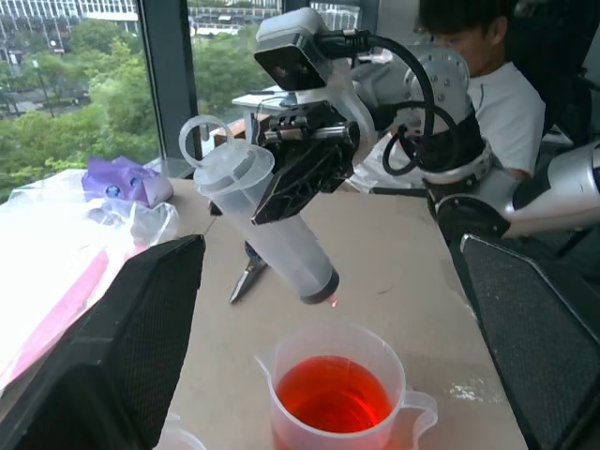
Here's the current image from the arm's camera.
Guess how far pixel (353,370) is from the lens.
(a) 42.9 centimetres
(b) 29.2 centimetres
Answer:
b
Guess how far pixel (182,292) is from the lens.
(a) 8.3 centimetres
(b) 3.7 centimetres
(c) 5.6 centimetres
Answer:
a
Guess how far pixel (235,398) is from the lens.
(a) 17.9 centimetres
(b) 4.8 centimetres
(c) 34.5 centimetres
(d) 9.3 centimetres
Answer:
c
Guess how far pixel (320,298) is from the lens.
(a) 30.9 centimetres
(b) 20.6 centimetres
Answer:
a
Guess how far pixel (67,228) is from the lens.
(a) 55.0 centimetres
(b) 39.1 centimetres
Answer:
a
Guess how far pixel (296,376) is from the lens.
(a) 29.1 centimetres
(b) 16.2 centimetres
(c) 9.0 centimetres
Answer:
a
